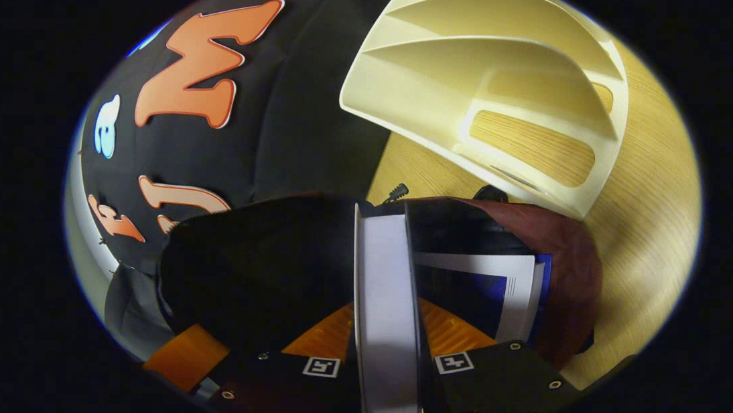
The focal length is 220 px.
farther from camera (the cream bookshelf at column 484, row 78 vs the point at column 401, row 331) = the cream bookshelf at column 484, row 78
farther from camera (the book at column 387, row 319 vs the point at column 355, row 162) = the point at column 355, row 162
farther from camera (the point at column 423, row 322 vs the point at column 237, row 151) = the point at column 237, row 151
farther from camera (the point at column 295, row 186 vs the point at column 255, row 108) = the point at column 295, row 186
